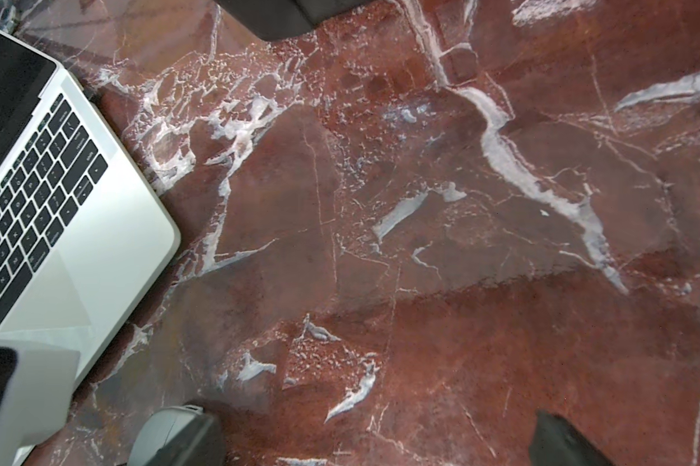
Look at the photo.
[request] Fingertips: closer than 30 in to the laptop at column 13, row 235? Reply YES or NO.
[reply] YES
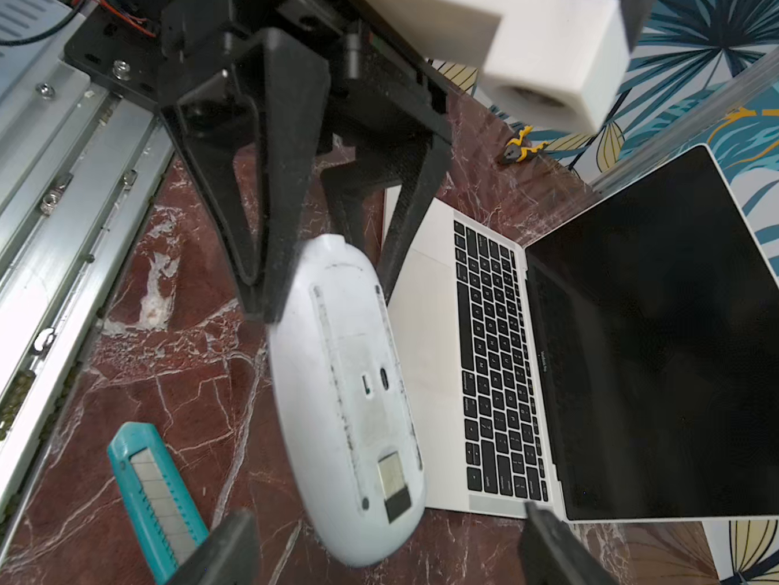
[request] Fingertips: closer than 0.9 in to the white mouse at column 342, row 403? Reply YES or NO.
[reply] NO
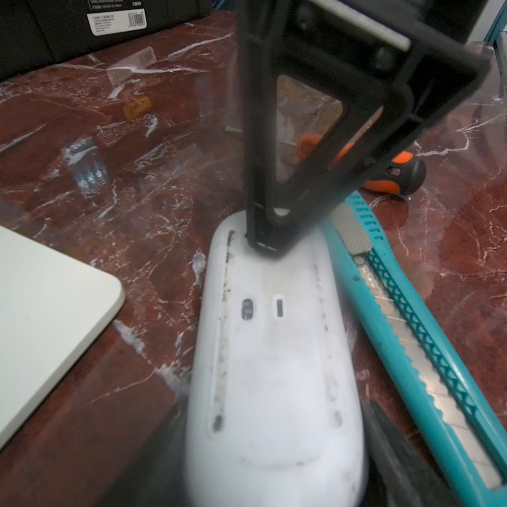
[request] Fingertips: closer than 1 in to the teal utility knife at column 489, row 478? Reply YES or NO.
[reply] NO
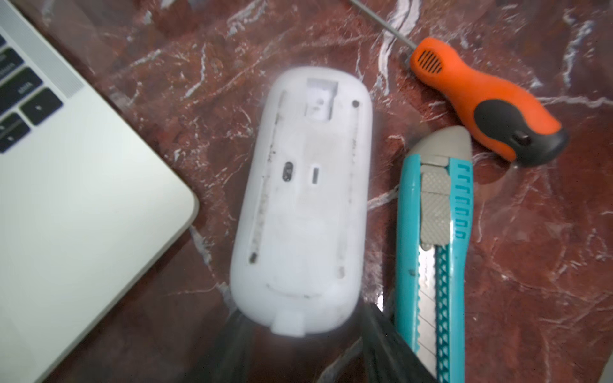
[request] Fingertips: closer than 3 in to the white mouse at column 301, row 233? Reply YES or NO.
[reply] YES
